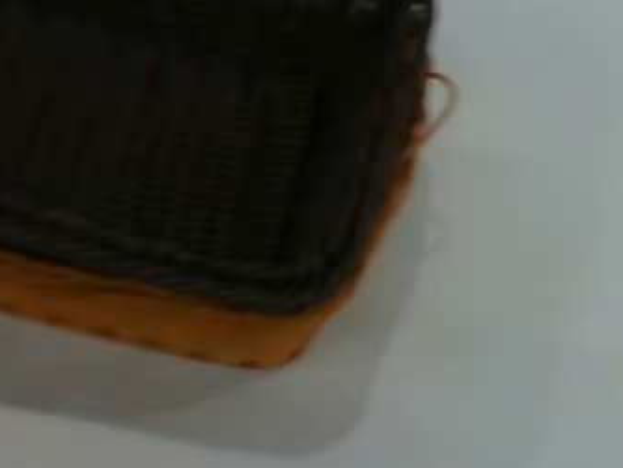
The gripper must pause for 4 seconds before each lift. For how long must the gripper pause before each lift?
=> The gripper must pause for 4 seconds before each lift.
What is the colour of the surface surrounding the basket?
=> White
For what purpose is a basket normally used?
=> Holding or carrying items
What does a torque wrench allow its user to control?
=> The tightening torque applied to a fastener
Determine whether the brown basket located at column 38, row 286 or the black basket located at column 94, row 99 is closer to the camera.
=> the brown basket
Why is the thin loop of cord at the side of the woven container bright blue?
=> It is orange, not blue.
